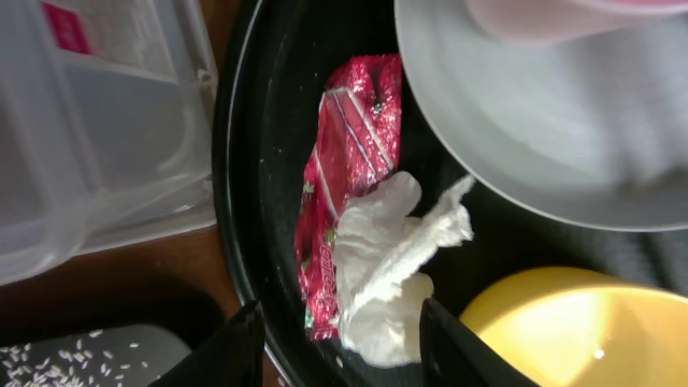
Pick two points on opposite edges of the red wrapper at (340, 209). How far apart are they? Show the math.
Actual span ≈ 14.6 cm
Endpoints: (311, 337), (376, 56)
Span in pixels = √((376 − 311)² + (337 − 56)²) = 288 px
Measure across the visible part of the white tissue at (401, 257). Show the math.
Actual span ≈ 8.4 cm
Endpoints: (396, 364), (406, 173)
Span in pixels = √((406 − 396)² + (364 − 173)²) = 191 px
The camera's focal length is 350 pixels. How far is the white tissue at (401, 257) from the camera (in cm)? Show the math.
Distance = focal length × actual span / span in pixels = 350 × 8.4 / 191 = 15.4 cm
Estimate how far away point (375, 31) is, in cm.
15.9
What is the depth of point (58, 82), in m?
0.187
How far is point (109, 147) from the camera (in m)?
0.190
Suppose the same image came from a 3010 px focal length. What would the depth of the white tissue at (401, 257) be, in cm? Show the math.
Distance = focal length × actual span / span in pixels = 3010 × 8.4 / 191 = 132.4 cm
